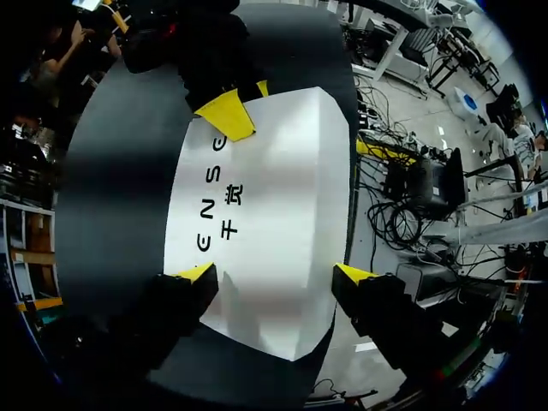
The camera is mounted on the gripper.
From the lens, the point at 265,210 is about 0.107 meters away.
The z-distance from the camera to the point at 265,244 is 0.103 meters.
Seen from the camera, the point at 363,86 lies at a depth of 1.090 meters.
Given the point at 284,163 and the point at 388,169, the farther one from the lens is the point at 388,169.
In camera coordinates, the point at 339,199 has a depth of 0.122 meters.
